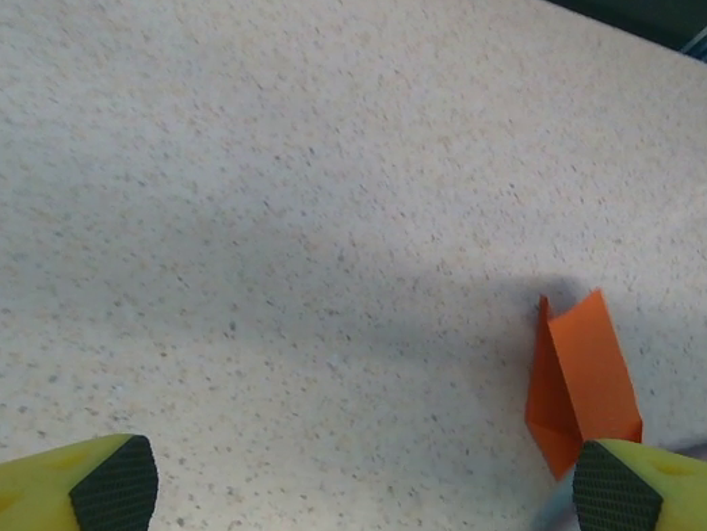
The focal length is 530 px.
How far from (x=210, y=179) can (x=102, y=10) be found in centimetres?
15.0

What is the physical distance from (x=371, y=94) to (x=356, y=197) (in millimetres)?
100

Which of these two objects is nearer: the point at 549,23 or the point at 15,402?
the point at 15,402

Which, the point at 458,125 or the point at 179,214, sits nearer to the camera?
the point at 179,214

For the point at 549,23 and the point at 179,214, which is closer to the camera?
the point at 179,214

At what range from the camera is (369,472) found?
0.991ft

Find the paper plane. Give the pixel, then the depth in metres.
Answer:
(584, 371), 0.348 metres

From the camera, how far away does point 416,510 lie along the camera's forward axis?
303 mm

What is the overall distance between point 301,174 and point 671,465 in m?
0.317

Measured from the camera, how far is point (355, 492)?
0.968 ft

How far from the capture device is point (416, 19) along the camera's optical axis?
477 mm

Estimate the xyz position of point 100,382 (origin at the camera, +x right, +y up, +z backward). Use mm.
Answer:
(-132, -61, -274)

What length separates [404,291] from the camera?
0.358 m

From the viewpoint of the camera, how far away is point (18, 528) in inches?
2.38

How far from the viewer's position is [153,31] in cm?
37.4

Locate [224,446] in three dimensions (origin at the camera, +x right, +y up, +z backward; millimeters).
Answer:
(-69, -97, -282)

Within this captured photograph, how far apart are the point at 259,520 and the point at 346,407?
7.7 cm

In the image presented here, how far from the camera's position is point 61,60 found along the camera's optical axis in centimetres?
34.1
